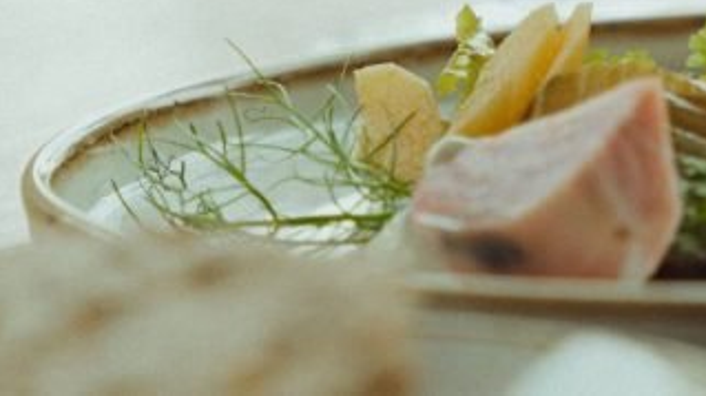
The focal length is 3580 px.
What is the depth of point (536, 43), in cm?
52.3
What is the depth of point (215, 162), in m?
0.532
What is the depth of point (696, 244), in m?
0.477
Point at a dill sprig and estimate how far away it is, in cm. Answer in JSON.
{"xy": [268, 169], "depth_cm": 54.3}
